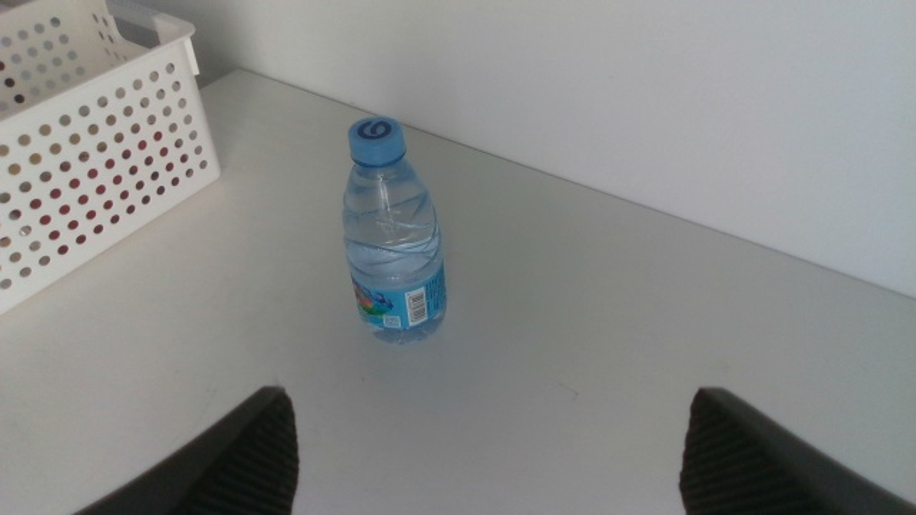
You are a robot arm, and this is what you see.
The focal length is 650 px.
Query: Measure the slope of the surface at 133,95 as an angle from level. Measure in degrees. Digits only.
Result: 82
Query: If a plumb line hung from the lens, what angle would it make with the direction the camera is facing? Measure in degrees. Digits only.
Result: 49
